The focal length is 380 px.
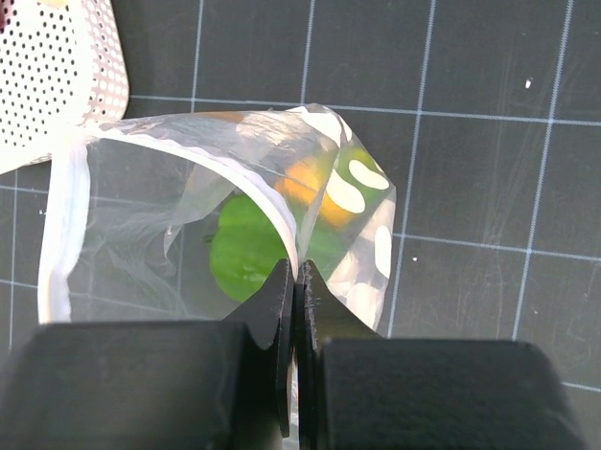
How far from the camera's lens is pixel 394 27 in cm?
32.2

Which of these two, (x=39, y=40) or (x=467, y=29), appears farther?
(x=39, y=40)

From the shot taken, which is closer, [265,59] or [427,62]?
[427,62]

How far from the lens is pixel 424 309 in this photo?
0.334 m

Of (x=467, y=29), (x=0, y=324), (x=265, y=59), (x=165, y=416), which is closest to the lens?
(x=165, y=416)

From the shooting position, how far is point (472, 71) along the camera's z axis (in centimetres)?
31.1

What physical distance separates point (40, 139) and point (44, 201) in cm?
6.7

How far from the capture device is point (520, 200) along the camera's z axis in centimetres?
31.1

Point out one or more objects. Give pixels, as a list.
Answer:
- zipper strip (64, 225)

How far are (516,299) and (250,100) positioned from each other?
0.972ft

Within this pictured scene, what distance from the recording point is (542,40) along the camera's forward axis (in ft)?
0.980

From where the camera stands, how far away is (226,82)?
14.06 inches

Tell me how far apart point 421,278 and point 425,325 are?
0.140 ft

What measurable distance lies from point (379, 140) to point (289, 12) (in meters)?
0.143

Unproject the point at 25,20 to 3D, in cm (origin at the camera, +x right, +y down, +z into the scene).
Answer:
(-28.9, -21.5, 39.2)

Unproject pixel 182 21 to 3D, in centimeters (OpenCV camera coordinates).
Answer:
(-11.5, -19.8, 36.2)

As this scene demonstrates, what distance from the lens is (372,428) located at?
1.15 inches

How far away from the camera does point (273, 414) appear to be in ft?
0.206
